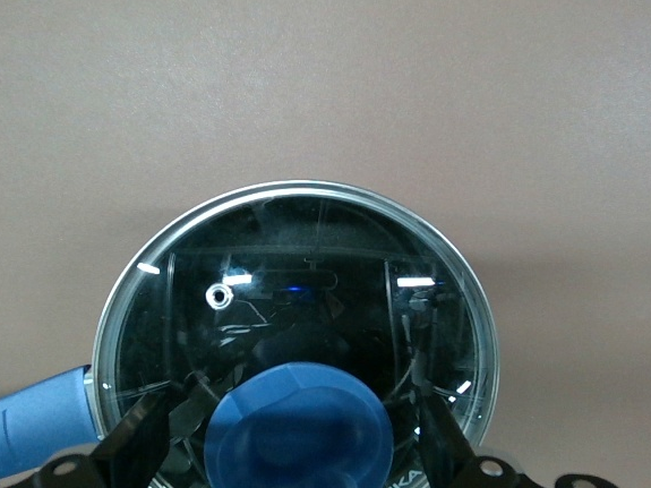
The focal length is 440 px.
Input: From the camera's point of view, is the point at (462, 487) or the blue knob near (296, 437) farther away?
Output: The blue knob near (296, 437) lies farther out.
Input: Could you check which is nearer to the camera, the point at (118, 467) or the point at (493, 181)?
Output: The point at (118, 467) sits closer.
Input: Is the point at (150, 14) nearer to the point the photo was taken from than the point at (332, 375)? Reply YES or NO.
Output: NO.
Input: How far apart are the blue knob near (296, 437) and the point at (332, 375) in real space, point to point (mm)?
Output: Somewhere around 23 millimeters.
Input: the depth at the point at (66, 267) (mm)?
Output: 258 millimeters, roughly.
Input: What's the camera's distance to the point at (305, 17) (mm)?
Output: Maybe 244 millimeters.
